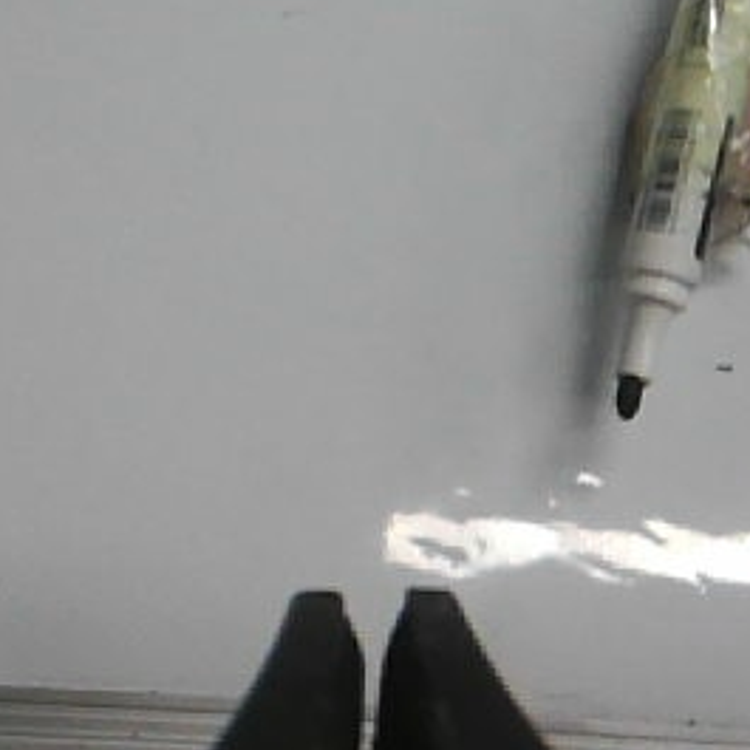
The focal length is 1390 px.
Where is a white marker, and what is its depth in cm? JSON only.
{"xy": [697, 94], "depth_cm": 25.8}
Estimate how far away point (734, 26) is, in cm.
26.1
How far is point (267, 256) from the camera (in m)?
0.27
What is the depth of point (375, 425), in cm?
26.7
